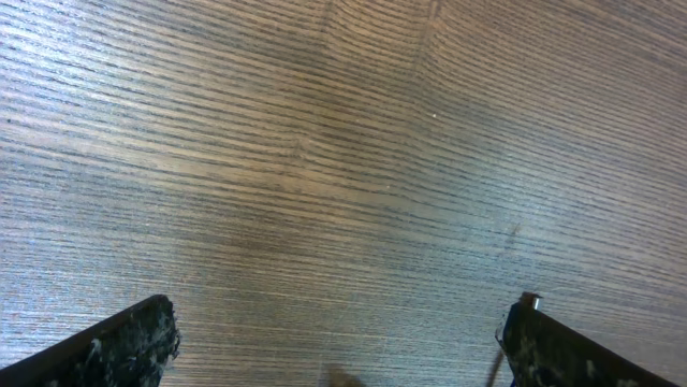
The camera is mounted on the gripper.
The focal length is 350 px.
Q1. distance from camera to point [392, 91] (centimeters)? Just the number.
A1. 12.9

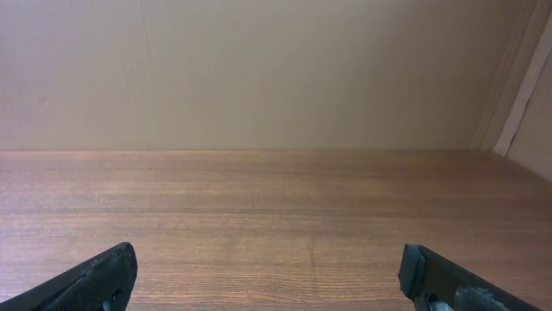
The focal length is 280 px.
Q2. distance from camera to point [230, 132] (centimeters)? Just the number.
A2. 61.1

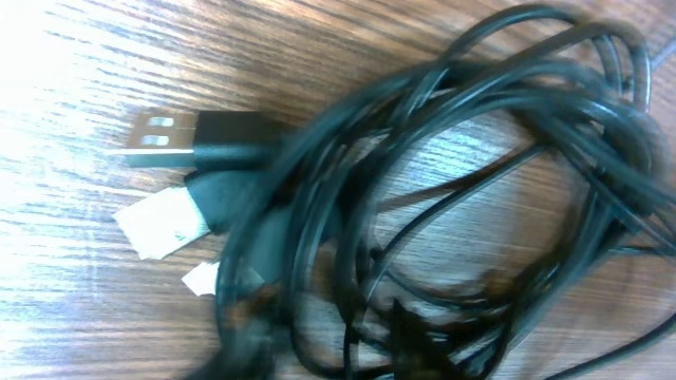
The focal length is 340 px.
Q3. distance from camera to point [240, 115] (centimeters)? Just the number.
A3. 7.7

